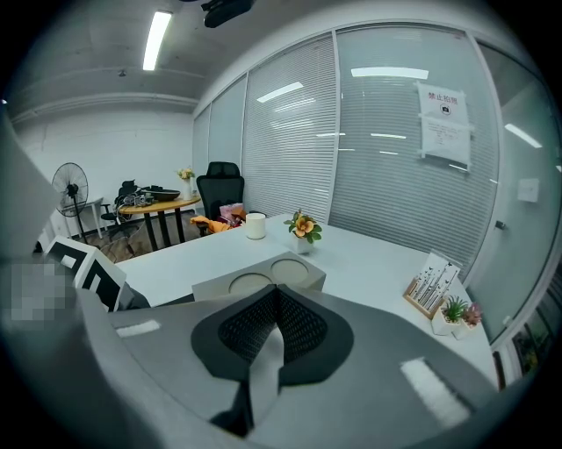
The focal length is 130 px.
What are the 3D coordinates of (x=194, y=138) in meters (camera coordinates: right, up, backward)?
(-1.852, 1.795, -2.320)

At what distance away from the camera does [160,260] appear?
0.338m

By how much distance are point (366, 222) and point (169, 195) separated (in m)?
1.744

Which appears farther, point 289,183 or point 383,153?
point 289,183

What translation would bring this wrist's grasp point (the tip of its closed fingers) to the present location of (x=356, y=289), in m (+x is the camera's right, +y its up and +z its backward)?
(0.201, -0.120, -0.182)

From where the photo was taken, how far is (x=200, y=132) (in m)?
2.070

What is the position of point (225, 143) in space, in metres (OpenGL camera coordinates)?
(-0.738, 1.056, -1.570)

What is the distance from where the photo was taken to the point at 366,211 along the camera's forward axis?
0.755m

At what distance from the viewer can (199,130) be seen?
2.087 meters

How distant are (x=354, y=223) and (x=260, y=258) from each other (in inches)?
27.44

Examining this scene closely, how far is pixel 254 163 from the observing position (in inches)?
51.08

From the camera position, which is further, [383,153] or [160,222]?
[160,222]

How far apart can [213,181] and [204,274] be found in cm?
114.0

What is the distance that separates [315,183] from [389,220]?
1.798 ft

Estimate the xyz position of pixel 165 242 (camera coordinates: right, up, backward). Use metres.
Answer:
(-1.252, -0.228, -1.185)

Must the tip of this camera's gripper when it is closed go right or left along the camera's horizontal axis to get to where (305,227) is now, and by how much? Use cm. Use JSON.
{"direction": "right", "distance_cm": 8.2}

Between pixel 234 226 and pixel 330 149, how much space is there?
990 millimetres

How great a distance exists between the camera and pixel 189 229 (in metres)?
2.209

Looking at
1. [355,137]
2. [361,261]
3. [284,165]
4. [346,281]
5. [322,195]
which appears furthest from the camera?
[284,165]

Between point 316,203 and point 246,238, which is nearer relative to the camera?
point 246,238

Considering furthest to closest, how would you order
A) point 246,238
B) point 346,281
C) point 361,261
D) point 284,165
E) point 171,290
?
1. point 284,165
2. point 246,238
3. point 361,261
4. point 346,281
5. point 171,290

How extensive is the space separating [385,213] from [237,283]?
0.861 meters

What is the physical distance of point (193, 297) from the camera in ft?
0.664

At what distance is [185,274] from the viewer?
0.300 m

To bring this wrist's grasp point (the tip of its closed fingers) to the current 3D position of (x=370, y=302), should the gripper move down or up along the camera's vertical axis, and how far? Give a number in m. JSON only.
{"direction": "down", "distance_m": 0.134}

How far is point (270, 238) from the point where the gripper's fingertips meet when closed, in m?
0.447

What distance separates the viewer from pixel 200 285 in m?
0.203
